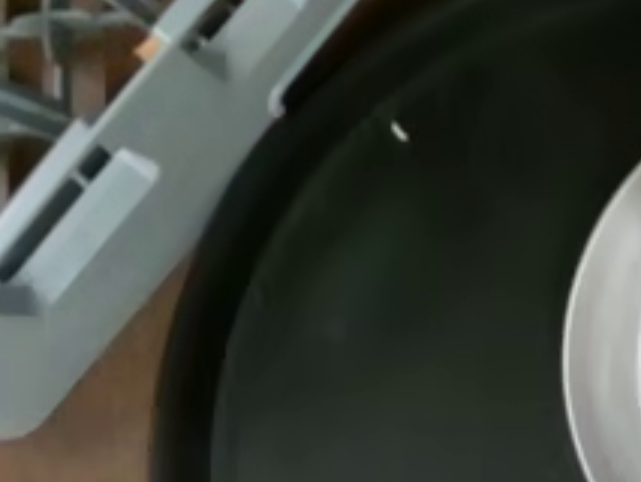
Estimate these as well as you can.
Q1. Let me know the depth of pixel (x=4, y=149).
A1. approximately 37.4 cm

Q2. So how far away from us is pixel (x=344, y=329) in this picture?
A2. approximately 34.6 cm

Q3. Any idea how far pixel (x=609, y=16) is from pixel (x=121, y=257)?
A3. approximately 18.4 cm

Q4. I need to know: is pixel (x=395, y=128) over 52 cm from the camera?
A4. no

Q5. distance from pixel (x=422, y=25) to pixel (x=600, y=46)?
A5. approximately 6.1 cm

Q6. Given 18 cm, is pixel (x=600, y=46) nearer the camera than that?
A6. no

